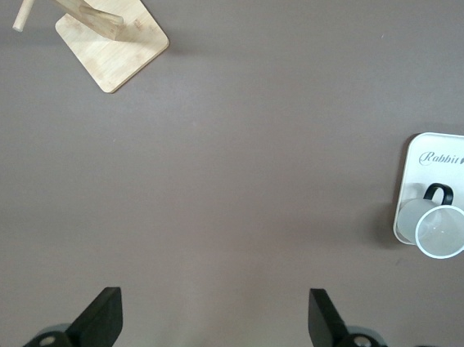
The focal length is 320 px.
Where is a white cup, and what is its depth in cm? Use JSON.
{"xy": [439, 228], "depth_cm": 62.3}
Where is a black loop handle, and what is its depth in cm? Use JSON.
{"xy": [448, 191], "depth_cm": 54.8}
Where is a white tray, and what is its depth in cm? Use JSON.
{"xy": [458, 162], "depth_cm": 60.6}
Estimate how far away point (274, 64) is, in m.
0.595
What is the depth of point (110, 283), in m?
0.684
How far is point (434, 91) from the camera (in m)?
0.588
